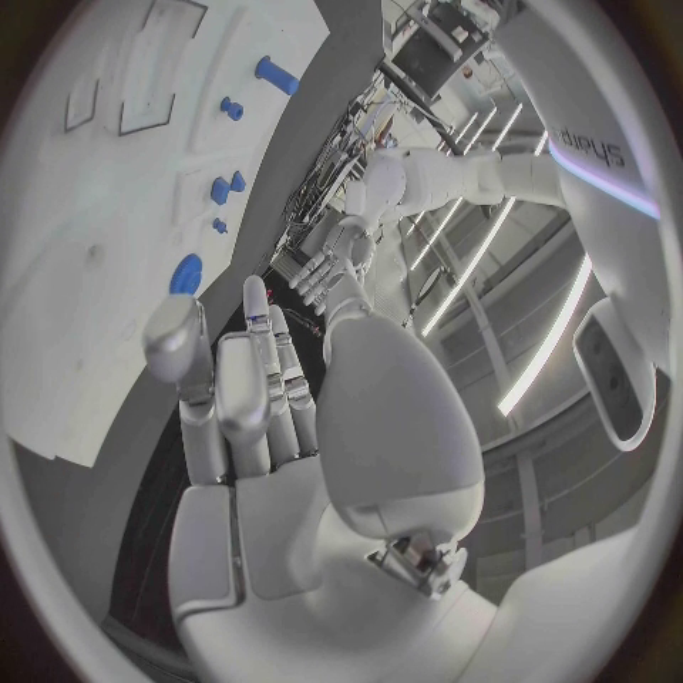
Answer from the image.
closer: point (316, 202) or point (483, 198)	Point (483, 198)
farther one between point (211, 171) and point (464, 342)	Point (464, 342)
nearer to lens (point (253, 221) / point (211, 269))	Point (211, 269)
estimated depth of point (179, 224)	15.4 cm
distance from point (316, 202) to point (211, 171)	65.9 cm
